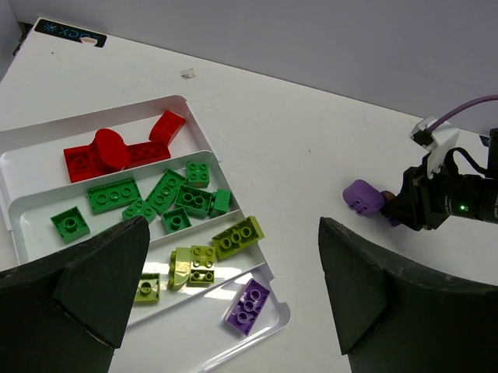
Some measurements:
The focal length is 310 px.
hand lateral shift for the purple lego @ column 243, row 316 - 0.5 cm right.
the white tray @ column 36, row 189 L-R distance from jaws - 26.4 cm left.
end effector approach offset of the white tray - 16.5 cm.
remaining TCP advance to the purple lego @ column 243, row 316 - 3.6 cm.
